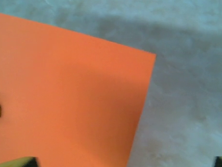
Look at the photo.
In this picture, how far from the camera is the table at 202,73 (m)?
0.299 m
farther from camera: point 207,19 or point 77,112?
Point 207,19
what depth is point 2,157 at
[m]
0.220 m
Depth reading at point 27,13 (m)?
0.542 m
how far apart point 207,19 and the table at 202,73
[m]
0.111 m
Which of these is closer to the viewer: point 64,49 or point 158,145?
Point 64,49
